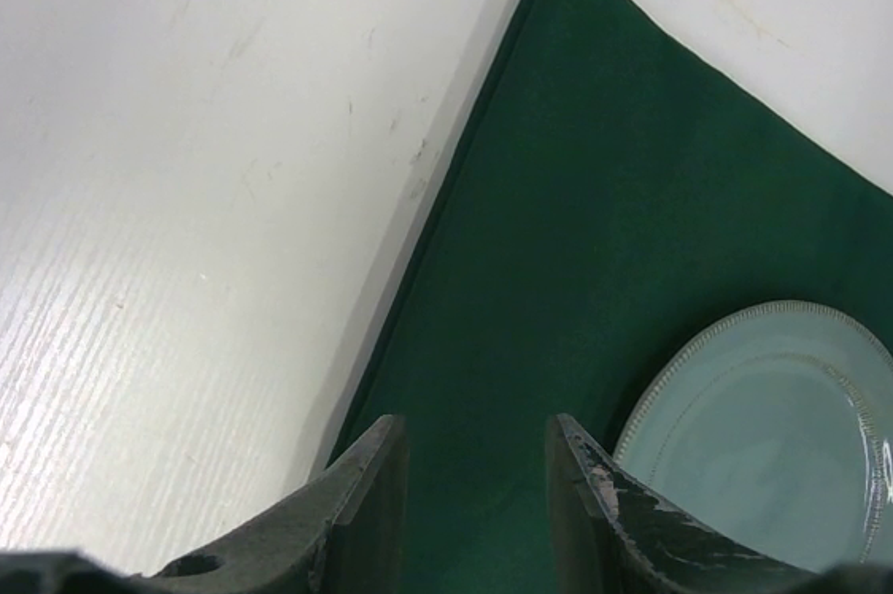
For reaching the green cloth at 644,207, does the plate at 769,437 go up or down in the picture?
Up.
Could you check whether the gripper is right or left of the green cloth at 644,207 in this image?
Left.
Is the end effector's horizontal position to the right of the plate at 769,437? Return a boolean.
False
